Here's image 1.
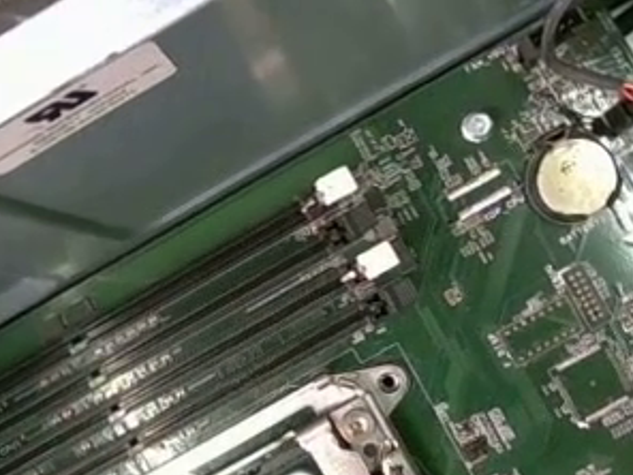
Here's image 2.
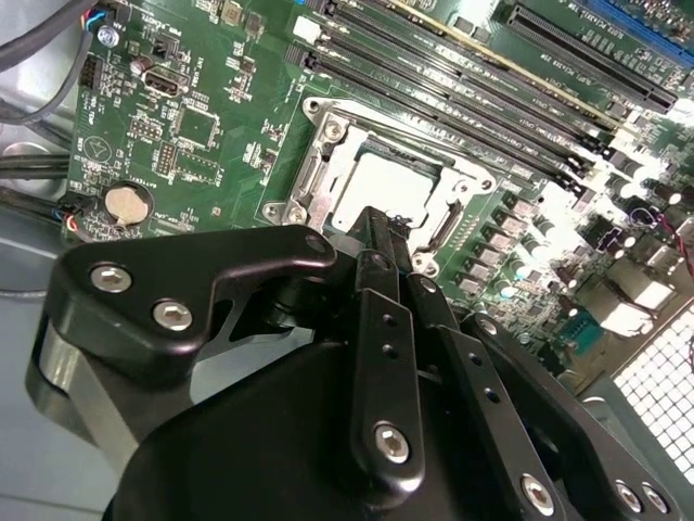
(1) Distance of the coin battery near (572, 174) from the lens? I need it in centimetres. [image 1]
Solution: 21.6 cm
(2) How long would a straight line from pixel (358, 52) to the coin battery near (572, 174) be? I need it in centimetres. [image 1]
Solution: 7.6 cm
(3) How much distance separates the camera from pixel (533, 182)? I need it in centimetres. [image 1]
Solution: 22.0 cm
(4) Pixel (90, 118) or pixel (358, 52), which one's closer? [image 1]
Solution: Pixel (90, 118)
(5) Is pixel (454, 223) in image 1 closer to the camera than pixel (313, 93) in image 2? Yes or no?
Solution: No
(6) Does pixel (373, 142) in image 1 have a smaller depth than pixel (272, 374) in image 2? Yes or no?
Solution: No
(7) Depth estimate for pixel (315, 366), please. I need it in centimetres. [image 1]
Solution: 21.9 cm
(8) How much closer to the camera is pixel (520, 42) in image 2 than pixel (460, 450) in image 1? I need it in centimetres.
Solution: 3.6 cm
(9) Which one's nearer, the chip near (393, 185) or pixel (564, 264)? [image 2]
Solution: The chip near (393, 185)
